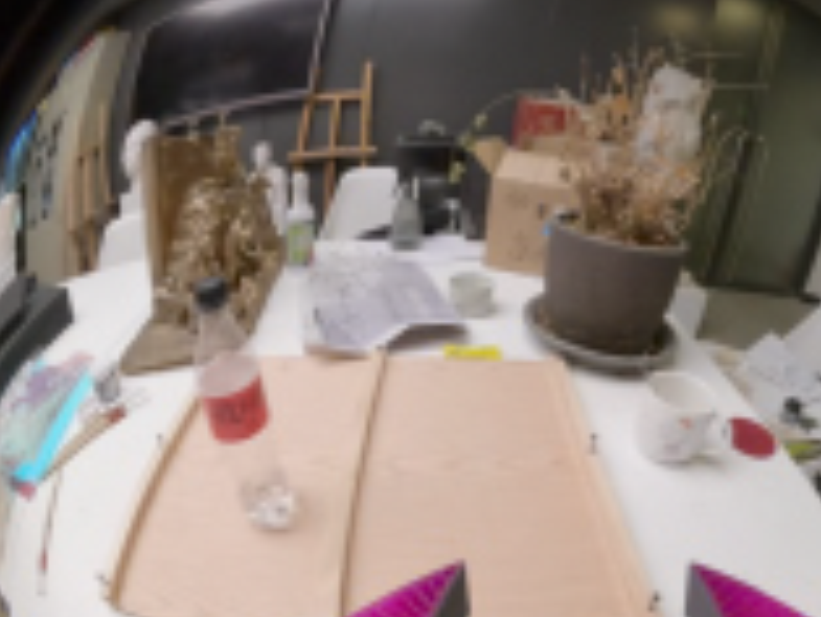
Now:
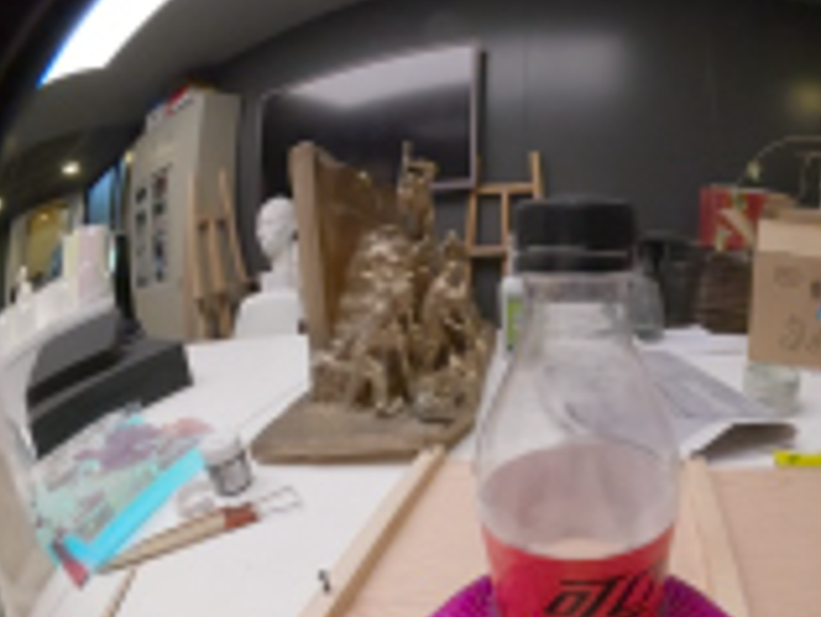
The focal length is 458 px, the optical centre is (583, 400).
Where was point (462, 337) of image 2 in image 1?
[255, 260]
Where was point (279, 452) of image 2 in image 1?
[136, 365]
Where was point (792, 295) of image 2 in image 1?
[521, 215]
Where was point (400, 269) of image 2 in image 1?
[210, 217]
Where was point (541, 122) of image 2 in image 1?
[382, 33]
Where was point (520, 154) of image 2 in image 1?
[358, 63]
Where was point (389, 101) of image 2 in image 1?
[251, 21]
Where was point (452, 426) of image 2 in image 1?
[235, 335]
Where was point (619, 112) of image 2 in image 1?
[458, 24]
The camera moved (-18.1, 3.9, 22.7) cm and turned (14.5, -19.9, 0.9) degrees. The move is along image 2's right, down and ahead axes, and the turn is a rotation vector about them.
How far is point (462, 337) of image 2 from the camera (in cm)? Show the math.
In image 1: (255, 260)
Lens distortion: too large to triangulate
Depth ≈ 70.0 cm
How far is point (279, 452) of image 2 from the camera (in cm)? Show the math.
In image 1: (136, 365)
Lens distortion: too large to triangulate
Depth ≈ 44.8 cm
